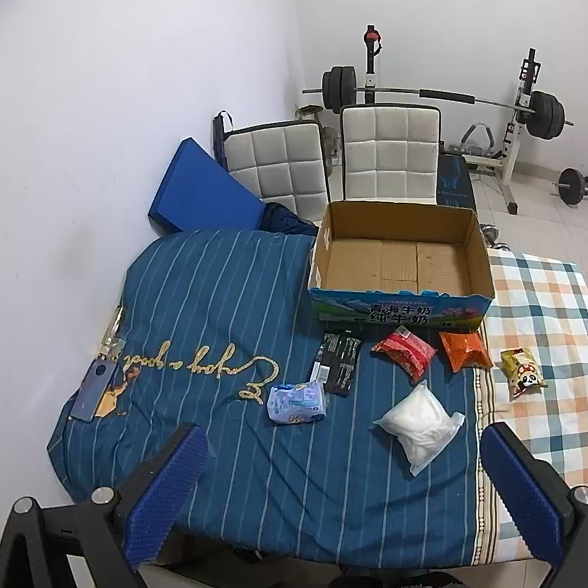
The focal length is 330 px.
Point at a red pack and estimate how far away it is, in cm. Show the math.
Pixel: (405, 351)
Opposite edges: (386, 337), (428, 368)
Size in the image = sqrt((428 - 386)^2 + (368 - 337)^2) = 52 px
Actual size: about 9.5 cm
Depth = focal length * actual size / size in the image = 330 * 9.5 / 52 = 60.3 cm
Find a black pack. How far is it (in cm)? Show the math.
Pixel: (336, 362)
Opposite edges: (316, 355), (355, 365)
Size in the image = sqrt((355 - 316)^2 + (365 - 355)^2) = 40 px
Actual size: about 7.2 cm
Depth = focal length * actual size / size in the image = 330 * 7.2 / 40 = 59.4 cm
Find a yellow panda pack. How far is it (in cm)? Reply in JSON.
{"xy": [522, 374], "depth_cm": 53.6}
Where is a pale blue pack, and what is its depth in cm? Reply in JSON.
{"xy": [297, 404], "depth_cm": 52.6}
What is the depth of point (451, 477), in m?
0.467
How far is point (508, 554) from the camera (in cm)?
38.0
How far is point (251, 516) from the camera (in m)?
0.447
